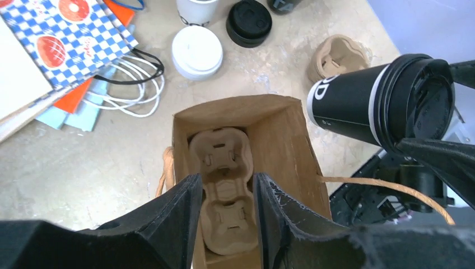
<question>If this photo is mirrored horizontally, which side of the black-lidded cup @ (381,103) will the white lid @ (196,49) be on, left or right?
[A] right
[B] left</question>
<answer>A</answer>
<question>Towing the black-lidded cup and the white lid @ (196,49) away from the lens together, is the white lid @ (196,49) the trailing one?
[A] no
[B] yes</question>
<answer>A</answer>
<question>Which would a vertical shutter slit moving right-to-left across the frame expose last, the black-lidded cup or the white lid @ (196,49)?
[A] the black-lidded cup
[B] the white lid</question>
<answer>B</answer>
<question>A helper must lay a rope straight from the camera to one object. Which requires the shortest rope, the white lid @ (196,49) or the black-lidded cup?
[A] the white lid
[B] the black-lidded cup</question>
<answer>B</answer>
